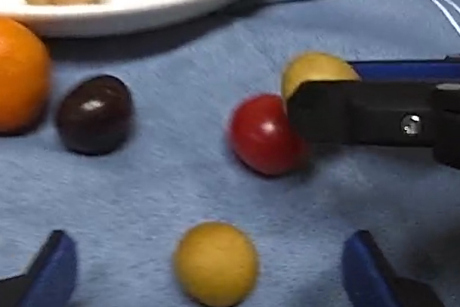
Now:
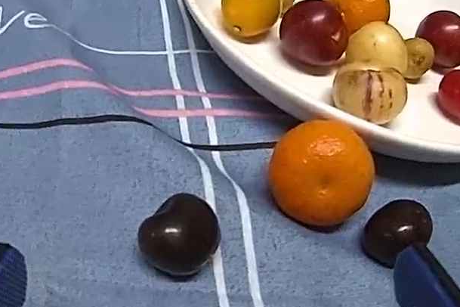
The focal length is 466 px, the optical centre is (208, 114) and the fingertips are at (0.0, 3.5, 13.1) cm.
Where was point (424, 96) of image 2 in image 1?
out of view
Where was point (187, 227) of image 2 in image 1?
out of view
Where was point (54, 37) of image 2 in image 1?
out of view
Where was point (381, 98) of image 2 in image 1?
out of view
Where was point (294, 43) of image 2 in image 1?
out of view
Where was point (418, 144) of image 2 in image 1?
[116, 13]
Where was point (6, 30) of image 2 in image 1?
out of view
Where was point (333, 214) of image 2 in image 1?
[8, 113]
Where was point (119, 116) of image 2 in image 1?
out of view
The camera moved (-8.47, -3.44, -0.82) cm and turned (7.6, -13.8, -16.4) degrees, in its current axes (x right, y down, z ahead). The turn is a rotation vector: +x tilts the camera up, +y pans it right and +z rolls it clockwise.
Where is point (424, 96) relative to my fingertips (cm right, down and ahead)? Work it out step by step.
Same point in image 1: out of view, so can't triangulate
Depth by eye ~ 27.1 cm
Right of the camera ~ 13.6 cm
Down from the camera ~ -1.2 cm
Offset = (right, down, depth) - fingertips = (13.6, -1.2, 27.1) - (0.0, 3.5, 13.1) = (13.6, -4.7, 14.0) cm
If I closed now, would that point be between the fingertips? no
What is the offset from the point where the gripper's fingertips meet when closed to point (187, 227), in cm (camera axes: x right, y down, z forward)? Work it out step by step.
Same point in image 1: out of view, so can't triangulate
Depth by eye ~ 16.0 cm
Right of the camera = (x - centre x) * depth / focal length = (187 - 208) * 16.0 / 466 = -0.7 cm
Down from the camera = (y - centre y) * depth / focal length = (227 - 114) * 16.0 / 466 = 3.9 cm
Offset = (right, down, depth) - fingertips = (-0.7, 3.9, 16.0) - (0.0, 3.5, 13.1) = (-0.7, 0.4, 2.9) cm
If I closed now, would that point be between the fingertips? no
